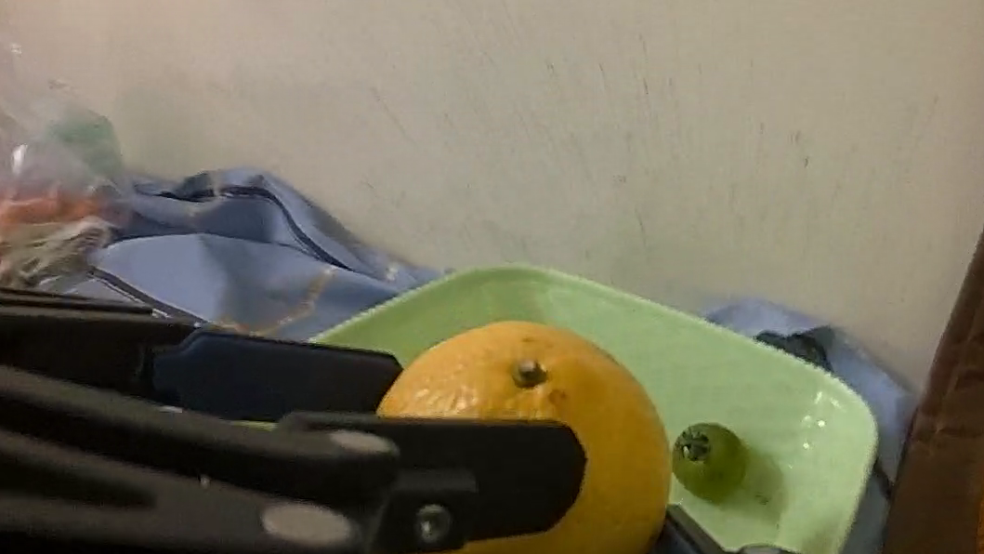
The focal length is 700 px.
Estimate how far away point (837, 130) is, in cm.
22.8
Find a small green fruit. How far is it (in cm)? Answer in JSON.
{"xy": [709, 457], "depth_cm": 23.1}
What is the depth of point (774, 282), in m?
0.274
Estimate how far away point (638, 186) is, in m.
0.282
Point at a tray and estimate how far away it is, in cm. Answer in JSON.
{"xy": [802, 410], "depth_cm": 23.1}
